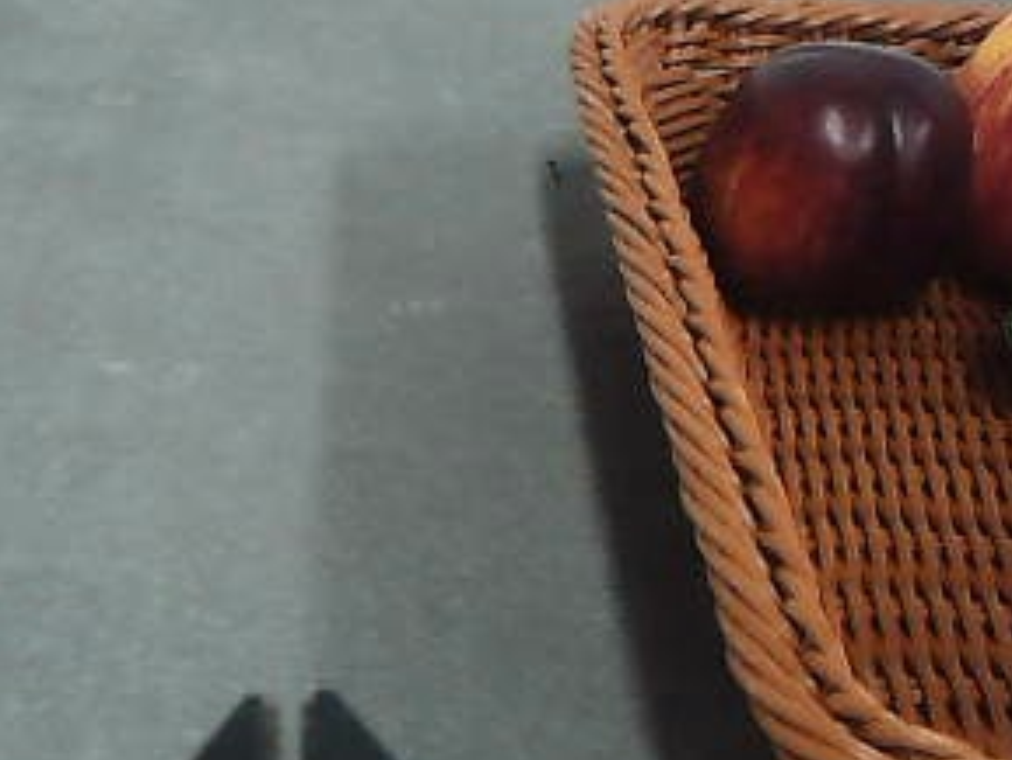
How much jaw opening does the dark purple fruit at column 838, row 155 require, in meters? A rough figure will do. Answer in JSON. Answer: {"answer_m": 0.06}
